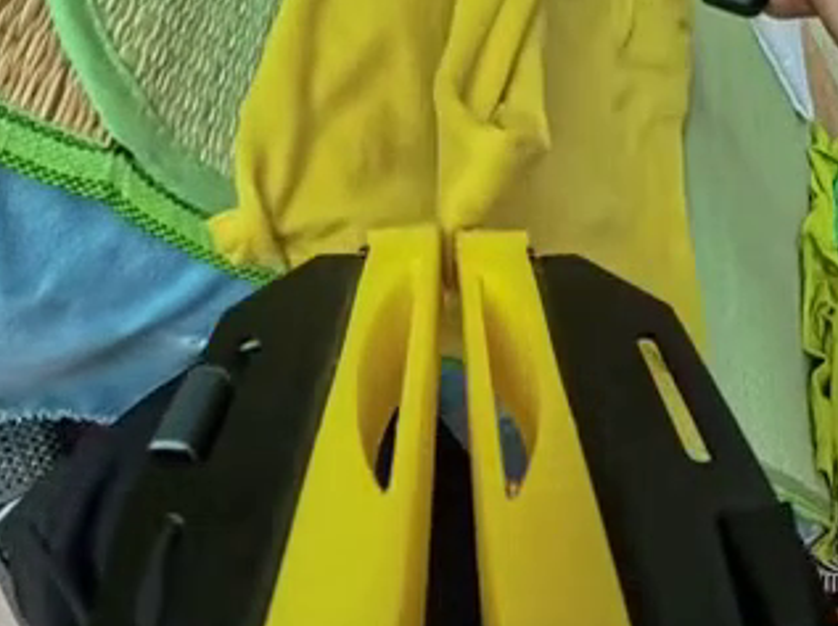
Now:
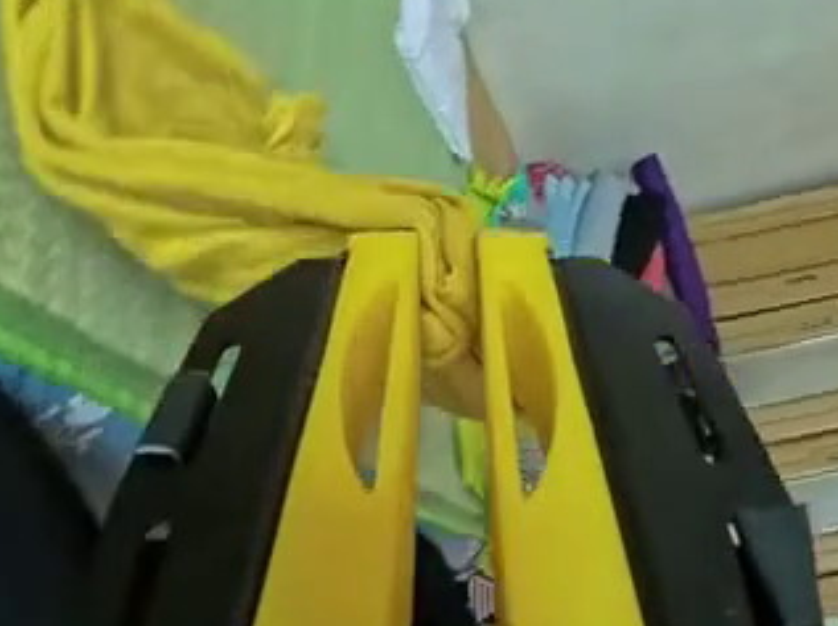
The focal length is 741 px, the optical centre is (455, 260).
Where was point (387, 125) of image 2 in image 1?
[740, 85]
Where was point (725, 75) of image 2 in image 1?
out of view
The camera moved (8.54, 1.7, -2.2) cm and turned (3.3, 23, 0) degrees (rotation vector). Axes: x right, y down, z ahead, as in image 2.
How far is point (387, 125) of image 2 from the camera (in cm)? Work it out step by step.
Match in image 1: (740, 85)
Lens distortion: too large to triangulate
Depth by eye ≈ 112.1 cm
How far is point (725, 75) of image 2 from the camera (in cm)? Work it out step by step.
Match in image 1: out of view, so can't triangulate
Depth by eye ≈ 207.3 cm
